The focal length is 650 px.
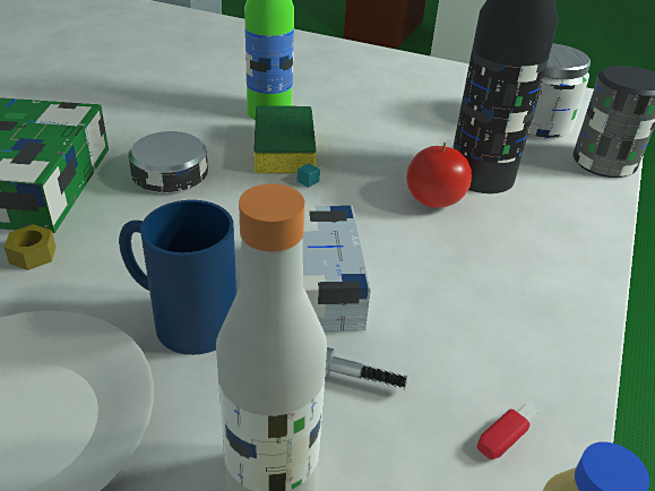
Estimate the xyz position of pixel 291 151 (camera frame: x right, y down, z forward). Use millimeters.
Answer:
(-41, -106, 720)

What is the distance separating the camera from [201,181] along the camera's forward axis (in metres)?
0.710

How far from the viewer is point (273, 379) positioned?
12.82 inches

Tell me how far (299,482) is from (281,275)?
15.7cm

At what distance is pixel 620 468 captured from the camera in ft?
1.030

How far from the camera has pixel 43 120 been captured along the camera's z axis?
2.253 feet

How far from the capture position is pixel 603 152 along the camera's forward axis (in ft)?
2.458

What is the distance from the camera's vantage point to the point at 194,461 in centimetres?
44.6

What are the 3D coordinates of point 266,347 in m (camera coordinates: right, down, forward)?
(-0.030, 0.051, 0.320)

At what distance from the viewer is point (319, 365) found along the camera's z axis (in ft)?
1.113

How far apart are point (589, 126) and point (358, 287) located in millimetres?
399

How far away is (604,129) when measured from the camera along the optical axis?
73.6 cm

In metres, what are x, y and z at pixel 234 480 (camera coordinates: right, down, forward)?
(-0.057, 0.143, 0.395)

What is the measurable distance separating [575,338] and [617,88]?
1.007ft

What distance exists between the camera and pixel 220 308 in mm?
502

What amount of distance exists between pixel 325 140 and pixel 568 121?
30.6 cm
